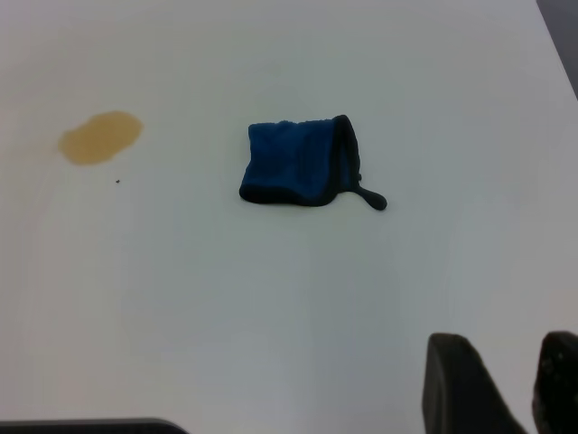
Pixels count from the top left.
Quick one: depth of the tea stain @ column 100, row 137? 24.4 inches
please estimate depth for the blue rag @ column 298, row 163 22.6 inches
I need the actual distance from the blue rag @ column 298, row 163 to the tea stain @ column 100, row 137, not the on-screen one. 9.0 inches
Can you tell me which is farther away, the spot at pixel column 310, row 216 or the spot at pixel column 219, row 100? the spot at pixel column 219, row 100
How far is it from the spot at pixel column 144, row 155 over to the spot at pixel column 219, row 100? 4.4 inches
Where along the depth axis is the spot at pixel column 264, row 82, counting from the camera? 26.0 inches
How far back from the lens is the spot at pixel column 391, row 153? 23.5 inches
